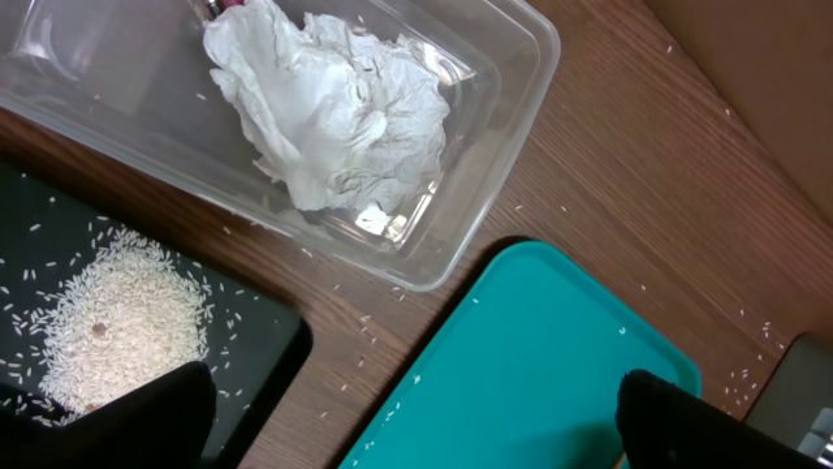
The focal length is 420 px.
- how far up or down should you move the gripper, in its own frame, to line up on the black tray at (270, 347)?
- 6.4in down.
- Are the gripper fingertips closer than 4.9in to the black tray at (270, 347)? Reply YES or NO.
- NO.
